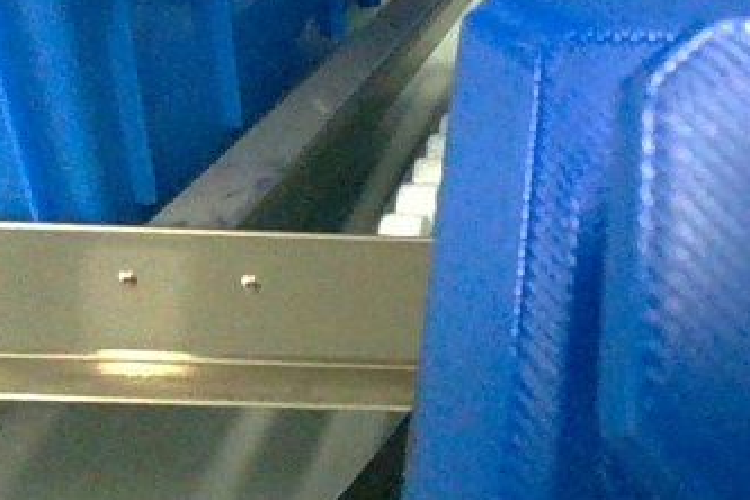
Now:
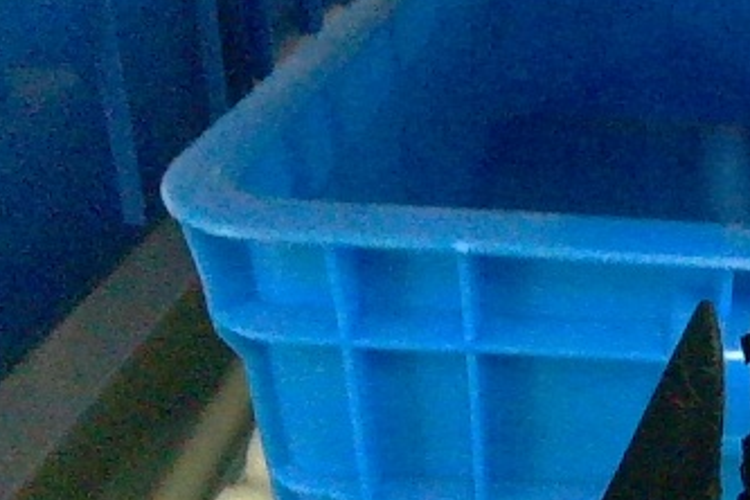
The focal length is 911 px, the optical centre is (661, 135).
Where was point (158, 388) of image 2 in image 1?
[381, 101]
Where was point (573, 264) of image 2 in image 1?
out of view
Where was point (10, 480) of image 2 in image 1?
[330, 109]
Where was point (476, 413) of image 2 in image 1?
out of view
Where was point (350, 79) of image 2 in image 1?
out of view
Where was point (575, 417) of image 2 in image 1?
out of view
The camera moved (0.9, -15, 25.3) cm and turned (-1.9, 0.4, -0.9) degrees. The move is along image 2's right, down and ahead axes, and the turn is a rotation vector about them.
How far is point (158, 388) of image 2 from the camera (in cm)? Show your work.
Same point in image 1: (381, 101)
Lens distortion: small
Without the rotation = (381, 101) rotated by (1.9, -0.4, 0.9) degrees = (374, 66)
Disparity in y = 66 - 388 = -322 px
Pixels from centre = 66 - 135 = -69 px
Depth = (focal length * move down - pixels from centre * move ahead) / disparity = (911 * (-15) - (-69) * 25.3) / (-322) = (-13665 - (-1745.7)) / (-322) = -11919.3 / (-322) = 37.0 cm
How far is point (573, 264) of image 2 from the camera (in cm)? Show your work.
Same point in image 1: out of view, so can't triangulate
Depth by eye ~ 17.7 cm
